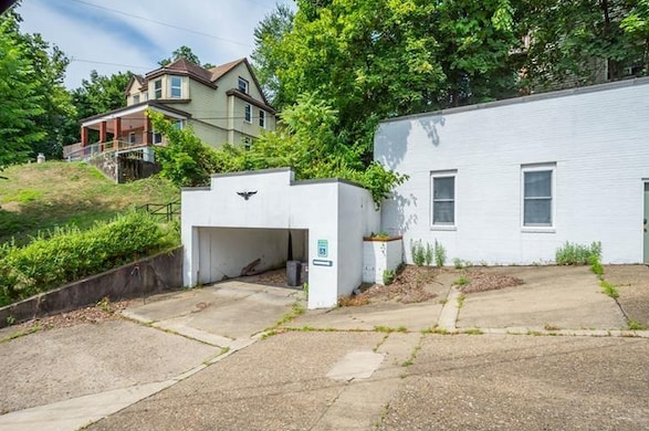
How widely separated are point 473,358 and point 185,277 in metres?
9.02

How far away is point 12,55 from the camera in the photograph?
10.9 metres

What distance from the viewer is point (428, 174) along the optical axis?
34.1 feet

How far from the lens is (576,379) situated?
3.63m

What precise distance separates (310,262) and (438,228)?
430 cm

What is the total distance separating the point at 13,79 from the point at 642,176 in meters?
18.7

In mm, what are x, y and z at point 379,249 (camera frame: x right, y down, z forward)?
(1526, 930, 9284)

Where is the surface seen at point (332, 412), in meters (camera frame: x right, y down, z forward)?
(0.08, 2.04, 3.47)

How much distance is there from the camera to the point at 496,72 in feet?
45.0

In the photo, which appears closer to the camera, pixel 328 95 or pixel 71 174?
pixel 328 95

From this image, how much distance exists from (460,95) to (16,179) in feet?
80.9

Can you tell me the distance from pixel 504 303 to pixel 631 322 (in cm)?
195

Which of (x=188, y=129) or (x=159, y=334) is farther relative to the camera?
(x=188, y=129)

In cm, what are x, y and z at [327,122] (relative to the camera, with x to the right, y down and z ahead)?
(12, -319, 1157)

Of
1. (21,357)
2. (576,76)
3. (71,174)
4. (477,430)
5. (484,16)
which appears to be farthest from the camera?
(71,174)

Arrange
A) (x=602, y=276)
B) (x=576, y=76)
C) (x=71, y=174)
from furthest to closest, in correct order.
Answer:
(x=71, y=174), (x=576, y=76), (x=602, y=276)

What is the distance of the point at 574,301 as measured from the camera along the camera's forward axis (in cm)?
607

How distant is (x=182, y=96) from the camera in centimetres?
2442

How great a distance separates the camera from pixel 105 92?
3910 centimetres

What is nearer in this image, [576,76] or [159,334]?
[159,334]

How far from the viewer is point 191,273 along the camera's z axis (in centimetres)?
1072

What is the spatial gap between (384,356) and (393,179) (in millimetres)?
6616

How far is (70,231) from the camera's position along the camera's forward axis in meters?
9.23
